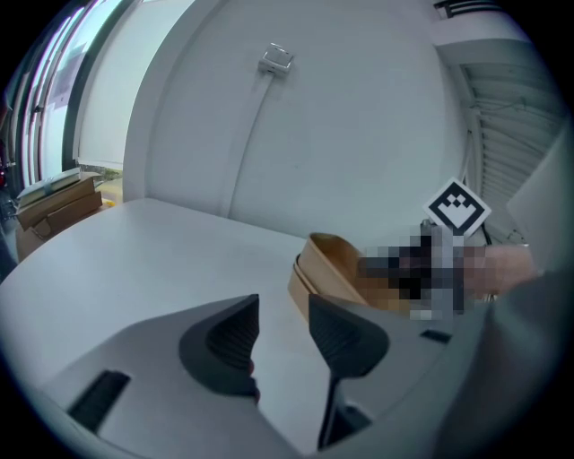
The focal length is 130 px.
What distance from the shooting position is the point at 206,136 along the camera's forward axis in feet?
1.00

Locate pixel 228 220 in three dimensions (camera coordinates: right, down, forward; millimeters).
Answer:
(-176, -25, 390)

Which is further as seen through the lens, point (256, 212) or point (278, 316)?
point (256, 212)

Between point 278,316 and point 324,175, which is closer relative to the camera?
point 278,316

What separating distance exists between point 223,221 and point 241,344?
0.35m

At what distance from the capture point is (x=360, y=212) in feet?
1.82

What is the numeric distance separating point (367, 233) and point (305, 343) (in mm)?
627

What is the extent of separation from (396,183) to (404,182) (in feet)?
0.27

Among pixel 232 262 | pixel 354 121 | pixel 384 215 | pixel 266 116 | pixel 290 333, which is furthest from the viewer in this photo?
pixel 384 215

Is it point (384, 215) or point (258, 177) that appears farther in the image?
point (384, 215)

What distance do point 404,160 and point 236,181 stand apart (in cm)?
77.7

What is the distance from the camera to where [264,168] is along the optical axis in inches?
15.36

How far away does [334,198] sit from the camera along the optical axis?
493mm

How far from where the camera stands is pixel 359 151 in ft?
1.42

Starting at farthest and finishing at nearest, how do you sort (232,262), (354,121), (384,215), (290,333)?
(384,215)
(354,121)
(232,262)
(290,333)

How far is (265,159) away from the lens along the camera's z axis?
1.244ft

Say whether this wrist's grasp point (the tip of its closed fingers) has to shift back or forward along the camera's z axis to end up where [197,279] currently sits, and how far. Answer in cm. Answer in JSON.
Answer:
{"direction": "forward", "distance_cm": 8.1}

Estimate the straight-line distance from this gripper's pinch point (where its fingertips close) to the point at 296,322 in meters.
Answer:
0.13

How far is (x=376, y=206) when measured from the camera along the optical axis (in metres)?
0.57

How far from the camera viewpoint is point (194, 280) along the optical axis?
0.612 ft

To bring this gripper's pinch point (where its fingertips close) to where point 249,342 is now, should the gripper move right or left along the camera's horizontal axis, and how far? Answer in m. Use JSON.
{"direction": "left", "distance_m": 0.034}

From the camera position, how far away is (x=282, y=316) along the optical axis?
0.634 ft

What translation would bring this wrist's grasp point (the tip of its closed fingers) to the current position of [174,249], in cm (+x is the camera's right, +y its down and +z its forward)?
(-22.5, -1.2, 10.6)

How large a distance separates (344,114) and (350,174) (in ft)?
0.71

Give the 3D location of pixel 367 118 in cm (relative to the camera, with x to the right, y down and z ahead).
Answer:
(30.3, -41.2, 37.6)

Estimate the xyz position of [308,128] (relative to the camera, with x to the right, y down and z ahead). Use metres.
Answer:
(0.068, -0.312, 0.362)

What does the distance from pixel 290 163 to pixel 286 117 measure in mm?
141
